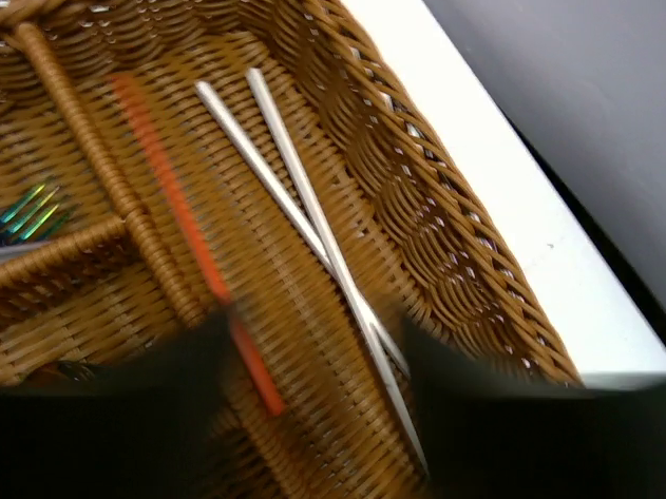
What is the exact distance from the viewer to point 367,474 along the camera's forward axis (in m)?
0.201

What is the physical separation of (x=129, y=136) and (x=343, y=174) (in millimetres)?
114

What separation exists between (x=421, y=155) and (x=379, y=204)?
0.042 metres

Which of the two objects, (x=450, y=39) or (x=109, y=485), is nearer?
(x=109, y=485)

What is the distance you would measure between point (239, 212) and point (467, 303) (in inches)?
4.92

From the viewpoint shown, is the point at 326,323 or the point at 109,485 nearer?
the point at 109,485

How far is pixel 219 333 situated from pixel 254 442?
0.146 ft

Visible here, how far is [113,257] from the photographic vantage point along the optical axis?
0.589ft

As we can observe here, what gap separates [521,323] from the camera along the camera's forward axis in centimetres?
18.3

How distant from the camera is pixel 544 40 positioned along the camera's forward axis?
0.825 feet

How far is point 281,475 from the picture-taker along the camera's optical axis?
0.477ft

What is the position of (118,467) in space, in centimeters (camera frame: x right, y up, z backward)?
(-3.8, -3.9, -7.2)

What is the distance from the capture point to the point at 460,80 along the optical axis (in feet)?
0.917

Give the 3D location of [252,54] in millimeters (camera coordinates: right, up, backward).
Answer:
(-45, 110, -233)

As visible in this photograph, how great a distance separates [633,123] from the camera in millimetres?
238

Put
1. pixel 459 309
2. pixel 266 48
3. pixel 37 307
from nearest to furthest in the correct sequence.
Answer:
1. pixel 37 307
2. pixel 459 309
3. pixel 266 48

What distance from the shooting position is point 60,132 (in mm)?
204
